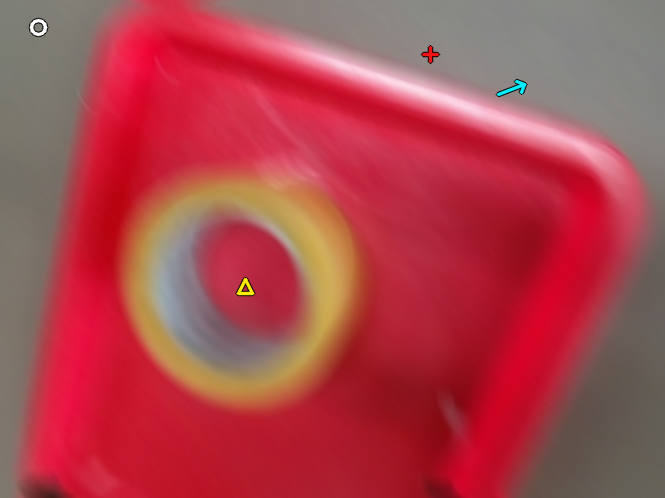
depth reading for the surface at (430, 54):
30 cm.
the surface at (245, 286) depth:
34 cm.
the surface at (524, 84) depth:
29 cm.
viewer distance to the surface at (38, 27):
34 cm.
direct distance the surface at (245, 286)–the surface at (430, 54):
15 cm.
